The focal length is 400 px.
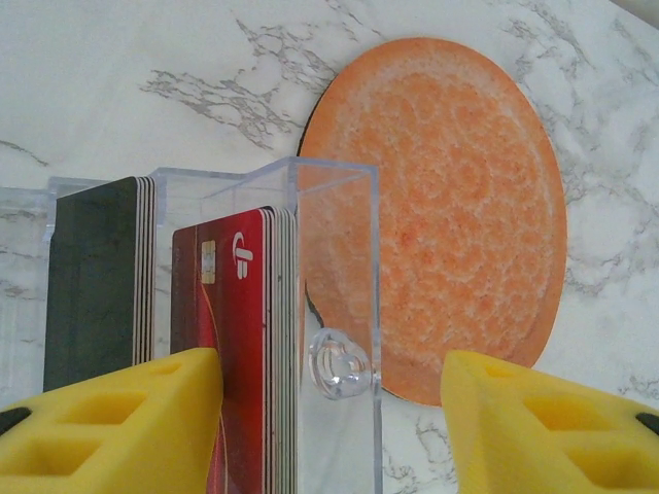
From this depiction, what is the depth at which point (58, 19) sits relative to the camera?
0.154m

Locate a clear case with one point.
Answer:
(310, 258)

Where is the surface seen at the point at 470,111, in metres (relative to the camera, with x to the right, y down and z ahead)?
(0.089, -0.084, 0.251)

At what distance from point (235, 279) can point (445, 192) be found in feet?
0.562

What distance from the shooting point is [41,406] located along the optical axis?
2.59 inches

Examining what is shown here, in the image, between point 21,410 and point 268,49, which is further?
point 268,49

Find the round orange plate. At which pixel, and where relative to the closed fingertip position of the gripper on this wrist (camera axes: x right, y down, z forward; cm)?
(453,206), offset (7.3, -5.3, 14.3)

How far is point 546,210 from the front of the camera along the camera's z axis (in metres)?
0.281

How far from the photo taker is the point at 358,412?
0.667 ft

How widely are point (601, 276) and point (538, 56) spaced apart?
18.0cm

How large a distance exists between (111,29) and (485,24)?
0.774 feet

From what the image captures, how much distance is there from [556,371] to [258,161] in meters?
0.252

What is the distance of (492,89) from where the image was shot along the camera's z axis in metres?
0.262

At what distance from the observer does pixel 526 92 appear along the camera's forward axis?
11.46 inches

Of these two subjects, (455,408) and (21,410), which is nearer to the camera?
(21,410)

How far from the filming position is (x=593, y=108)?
33.4 centimetres

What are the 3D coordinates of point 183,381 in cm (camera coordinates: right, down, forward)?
(-2.7, 2.5, 7.5)

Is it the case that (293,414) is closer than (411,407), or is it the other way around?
(293,414)

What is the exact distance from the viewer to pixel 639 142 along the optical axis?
368 mm
